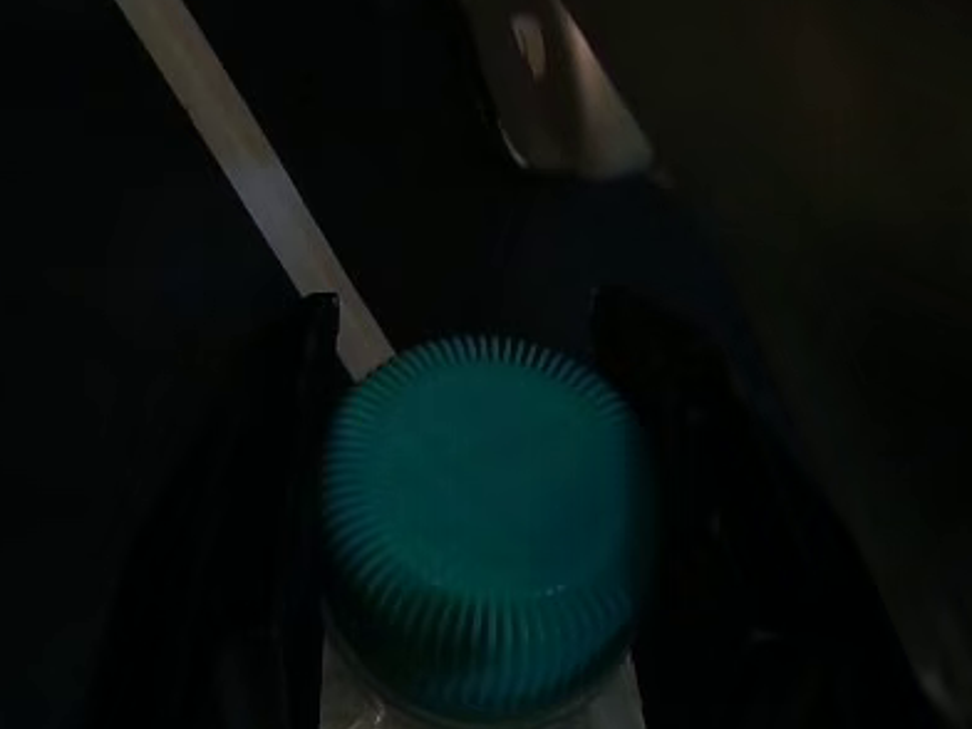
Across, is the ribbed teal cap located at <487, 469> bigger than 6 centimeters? No.
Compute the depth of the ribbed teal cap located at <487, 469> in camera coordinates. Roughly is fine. 8 centimeters.
